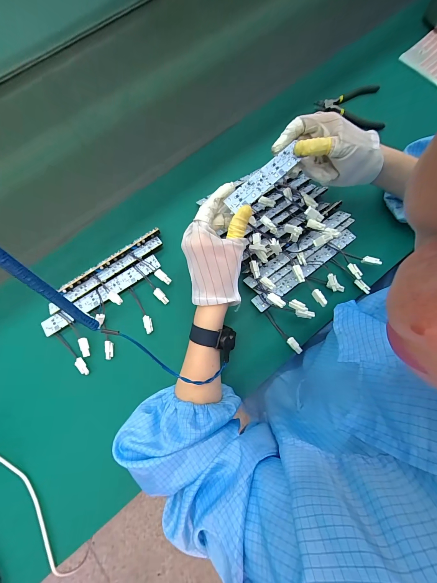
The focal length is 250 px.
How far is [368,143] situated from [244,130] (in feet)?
0.731

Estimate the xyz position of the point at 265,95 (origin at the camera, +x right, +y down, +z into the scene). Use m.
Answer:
(0.090, -0.380, 0.491)

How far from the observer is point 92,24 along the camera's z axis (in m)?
0.492

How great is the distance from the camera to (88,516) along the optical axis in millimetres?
320

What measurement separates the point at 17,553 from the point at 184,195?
537 mm

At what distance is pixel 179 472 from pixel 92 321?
18.1cm

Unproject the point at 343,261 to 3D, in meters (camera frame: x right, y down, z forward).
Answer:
(0.194, -0.047, 0.392)

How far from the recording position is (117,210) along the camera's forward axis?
43.0cm

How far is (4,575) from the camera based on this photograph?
30.8 cm

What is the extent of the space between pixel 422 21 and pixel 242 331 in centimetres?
69.6

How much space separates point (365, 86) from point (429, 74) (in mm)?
133

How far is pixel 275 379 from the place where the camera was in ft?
1.244

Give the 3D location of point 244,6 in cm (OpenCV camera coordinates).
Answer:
(5.8, -64.3, 57.2)

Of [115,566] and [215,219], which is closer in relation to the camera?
[215,219]

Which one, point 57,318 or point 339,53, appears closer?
point 57,318

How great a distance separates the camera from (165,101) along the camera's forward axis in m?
0.502

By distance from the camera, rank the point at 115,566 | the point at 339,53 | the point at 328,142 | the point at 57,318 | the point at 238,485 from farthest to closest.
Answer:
the point at 115,566, the point at 339,53, the point at 57,318, the point at 328,142, the point at 238,485

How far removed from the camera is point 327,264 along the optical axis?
39.4 centimetres

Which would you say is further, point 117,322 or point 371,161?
point 117,322

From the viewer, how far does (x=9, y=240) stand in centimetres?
40.1

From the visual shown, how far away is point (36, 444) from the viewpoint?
34.3 centimetres

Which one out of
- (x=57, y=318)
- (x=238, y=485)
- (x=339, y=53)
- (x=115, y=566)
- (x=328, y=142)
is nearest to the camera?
(x=238, y=485)

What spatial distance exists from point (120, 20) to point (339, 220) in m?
0.605
